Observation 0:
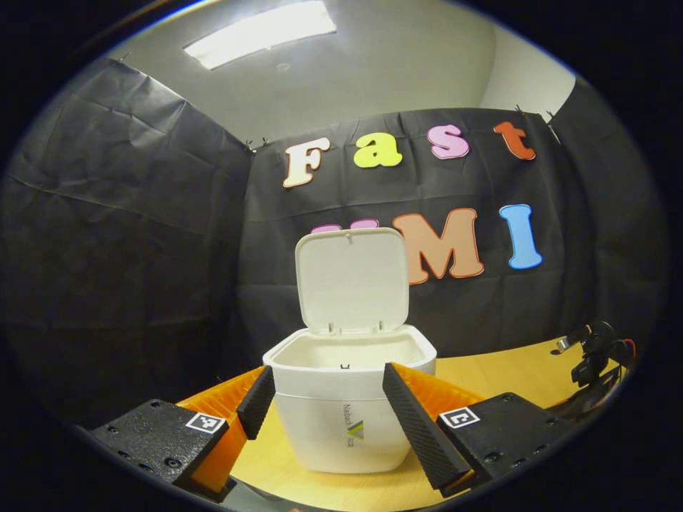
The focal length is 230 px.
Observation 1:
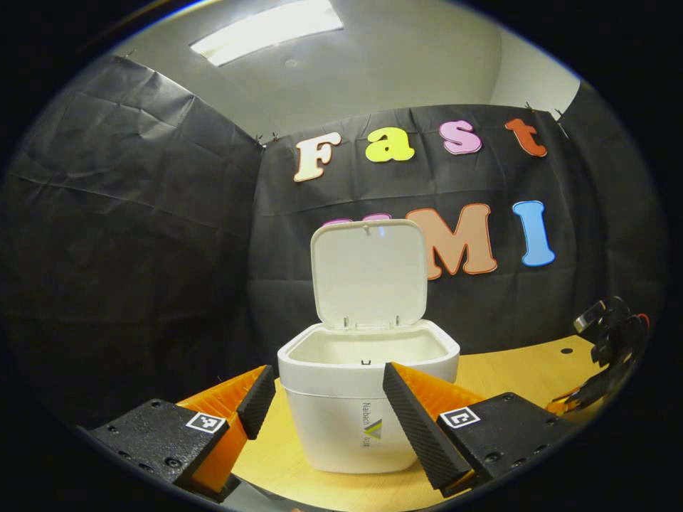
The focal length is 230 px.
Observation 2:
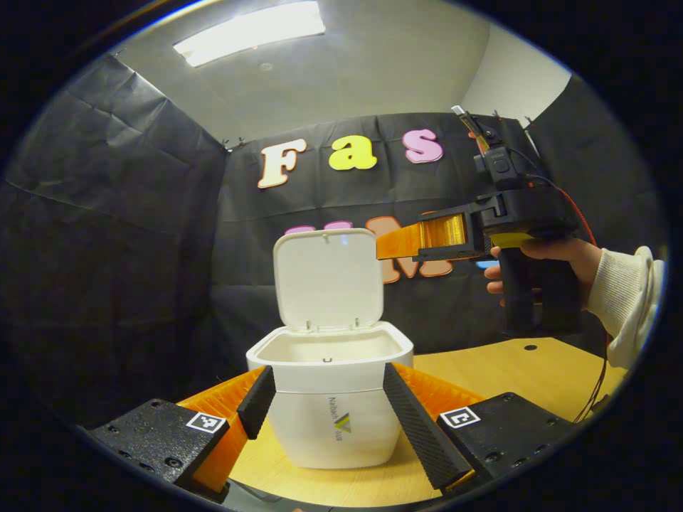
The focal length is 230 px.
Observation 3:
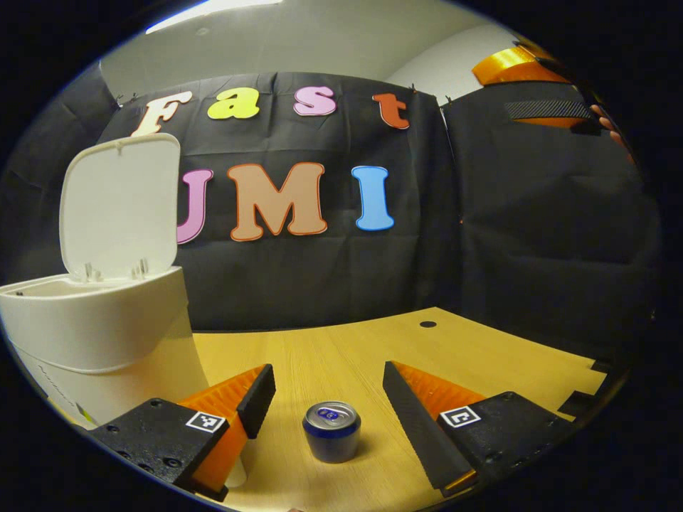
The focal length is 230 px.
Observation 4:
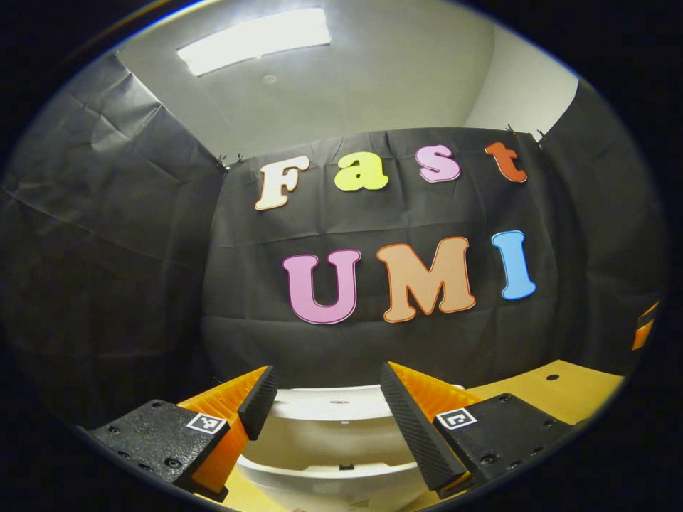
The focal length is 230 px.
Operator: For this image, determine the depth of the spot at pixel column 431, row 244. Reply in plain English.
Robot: Along the camera's viewing axis, the spot at pixel column 431, row 244 is 74.6 cm out.
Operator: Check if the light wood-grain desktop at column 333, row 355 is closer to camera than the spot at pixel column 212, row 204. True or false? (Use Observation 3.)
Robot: true
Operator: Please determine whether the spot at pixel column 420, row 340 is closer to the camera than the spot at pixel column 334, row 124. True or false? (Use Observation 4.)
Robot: true
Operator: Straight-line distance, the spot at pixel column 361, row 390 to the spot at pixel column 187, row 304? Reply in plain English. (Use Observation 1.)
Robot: The distance of the spot at pixel column 361, row 390 from the spot at pixel column 187, row 304 is about 73.7 cm.
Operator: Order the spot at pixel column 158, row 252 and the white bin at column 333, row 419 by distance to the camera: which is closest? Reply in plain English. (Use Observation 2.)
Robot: Between the white bin at column 333, row 419 and the spot at pixel column 158, row 252, the nearer to the camera turns out to be the white bin at column 333, row 419.
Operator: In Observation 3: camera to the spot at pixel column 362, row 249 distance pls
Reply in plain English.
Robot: By my estimate, the spot at pixel column 362, row 249 is 78.4 cm from the camera.
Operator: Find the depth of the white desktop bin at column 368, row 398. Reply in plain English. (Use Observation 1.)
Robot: Looking through the camera, the white desktop bin at column 368, row 398 is about 20.5 cm away.
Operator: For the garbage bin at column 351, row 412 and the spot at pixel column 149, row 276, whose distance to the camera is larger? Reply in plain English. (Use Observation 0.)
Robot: Between the garbage bin at column 351, row 412 and the spot at pixel column 149, row 276, the object deeper in the scene is the spot at pixel column 149, row 276.
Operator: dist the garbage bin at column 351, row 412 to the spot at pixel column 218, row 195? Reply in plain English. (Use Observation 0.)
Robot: Taking depth into account, the garbage bin at column 351, row 412 and the spot at pixel column 218, row 195 are 103.0 cm apart.
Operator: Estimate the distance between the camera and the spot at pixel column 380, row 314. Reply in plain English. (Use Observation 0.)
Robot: The distance between the lens and the spot at pixel column 380, row 314 is 37.7 cm.
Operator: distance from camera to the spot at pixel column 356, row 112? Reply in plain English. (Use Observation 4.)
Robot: From the lens, the spot at pixel column 356, row 112 is about 159.2 cm away.
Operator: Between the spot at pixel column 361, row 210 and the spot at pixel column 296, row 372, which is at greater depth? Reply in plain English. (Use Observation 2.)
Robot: Of the spot at pixel column 361, row 210 and the spot at pixel column 296, row 372, the one with the larger depth is the spot at pixel column 361, row 210.
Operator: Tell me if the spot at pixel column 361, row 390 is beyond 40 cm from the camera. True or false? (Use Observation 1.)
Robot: false
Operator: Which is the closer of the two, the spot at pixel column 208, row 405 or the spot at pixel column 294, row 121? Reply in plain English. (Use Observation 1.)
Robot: Of the spot at pixel column 208, row 405 and the spot at pixel column 294, row 121, nearest the camera position is the spot at pixel column 208, row 405.
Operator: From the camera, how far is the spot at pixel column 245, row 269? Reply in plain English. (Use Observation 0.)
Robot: From where the picture was taken, the spot at pixel column 245, row 269 is about 105.8 cm away.
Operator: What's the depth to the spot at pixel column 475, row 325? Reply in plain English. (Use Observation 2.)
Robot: The image puts the spot at pixel column 475, row 325 at a depth of 75.6 cm.
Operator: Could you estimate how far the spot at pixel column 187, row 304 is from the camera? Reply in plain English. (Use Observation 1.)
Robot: The depth of the spot at pixel column 187, row 304 is 66.0 cm.
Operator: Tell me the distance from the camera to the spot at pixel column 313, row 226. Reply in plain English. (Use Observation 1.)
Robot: From the lens, the spot at pixel column 313, row 226 is about 97.7 cm away.
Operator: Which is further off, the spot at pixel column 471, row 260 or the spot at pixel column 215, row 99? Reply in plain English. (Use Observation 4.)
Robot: Looking at the spot at pixel column 471, row 260 and the spot at pixel column 215, row 99, the one further back is the spot at pixel column 215, row 99.
